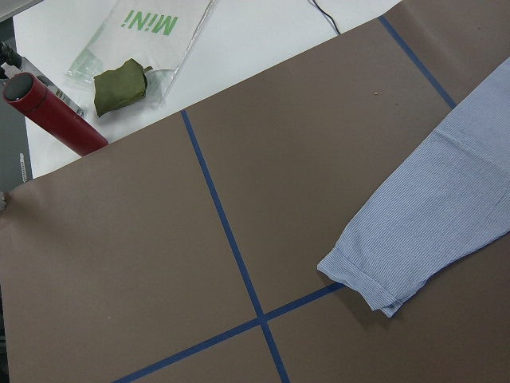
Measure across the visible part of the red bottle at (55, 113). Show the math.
Real size ≈ 6.0 cm
Endpoints: (44, 129), (64, 103)
Size in pixels = sqrt((64 - 44)^2 + (129 - 103)^2) = 33 px
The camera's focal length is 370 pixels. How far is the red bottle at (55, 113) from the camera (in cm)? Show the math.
Depth = focal length * real size / size in pixels = 370 * 6.0 / 33 = 67.3 cm
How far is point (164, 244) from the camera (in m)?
0.593
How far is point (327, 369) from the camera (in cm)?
47.7
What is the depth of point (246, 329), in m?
0.517
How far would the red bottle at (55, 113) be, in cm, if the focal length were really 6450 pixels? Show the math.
Depth = focal length * real size / size in pixels = 6450 * 6.0 / 33 = 1172.7 cm
